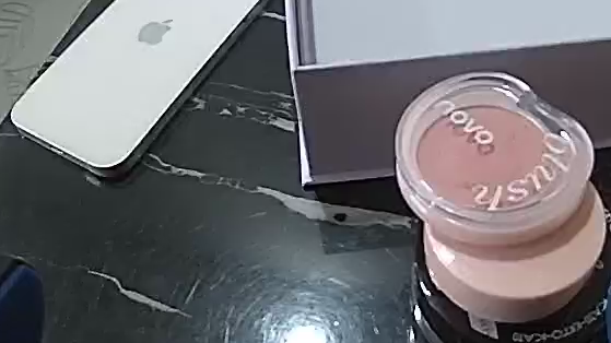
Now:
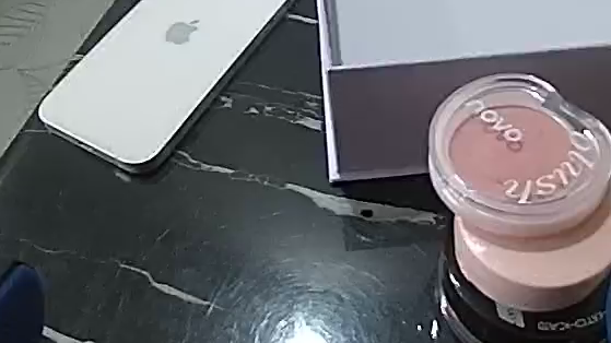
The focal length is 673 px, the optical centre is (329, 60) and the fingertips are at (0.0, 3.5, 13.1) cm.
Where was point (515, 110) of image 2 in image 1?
[487, 111]
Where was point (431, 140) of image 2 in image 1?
[398, 144]
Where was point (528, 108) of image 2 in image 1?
[501, 109]
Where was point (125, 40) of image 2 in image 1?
[98, 41]
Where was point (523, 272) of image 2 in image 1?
[495, 282]
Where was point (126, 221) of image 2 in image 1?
[94, 226]
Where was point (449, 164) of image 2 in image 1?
[416, 169]
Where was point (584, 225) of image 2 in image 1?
[560, 231]
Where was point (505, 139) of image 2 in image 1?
[476, 142]
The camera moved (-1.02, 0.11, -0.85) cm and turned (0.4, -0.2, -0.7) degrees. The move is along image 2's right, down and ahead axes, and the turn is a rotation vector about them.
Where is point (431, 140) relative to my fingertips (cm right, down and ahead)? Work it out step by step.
In image 1: (398, 144)
Lens distortion: small
Corrected for the turn = (398, 144) rotated by (-0.4, 0.2, 0.7) degrees = (399, 150)
Disparity in x = 399 − 431 = -32 px
Pixels from centre = 399 − 329 = 70 px
Depth = (focal length × move right − pixels from centre × move ahead) / disparity = (673 × (-1.02) − 70 × (-0.85)) / (-32) = (-686.46 − (-59.5)) / (-32) = -626.96 / (-32) = 19.6 cm
Right of the camera = (x − centre x) × depth / focal length = (431 − 329) × 19.6 / 673 = 3.0 cm
Down from the camera = (y − centre y) × depth / focal length = (140 − 60) × 19.6 / 673 = 2.3 cm
Offset = (right, down, depth) − fingertips = (3.0, 2.3, 19.6) − (0.0, 3.5, 13.1) = (3.0, -1.2, 6.5) cm
Is that point where the fingertips would close? no
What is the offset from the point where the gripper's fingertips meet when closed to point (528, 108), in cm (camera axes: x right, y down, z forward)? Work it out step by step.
In image 1: (501, 109)
Lens distortion: too large to triangulate
Depth ≈ 19.7 cm
Right of the camera ≈ 6.0 cm
Down from the camera ≈ 1.5 cm
Offset = (right, down, depth) − fingertips = (6.0, 1.5, 19.7) − (0.0, 3.5, 13.1) = (6.0, -2.0, 6.6) cm
Is that point where the fingertips would close? no
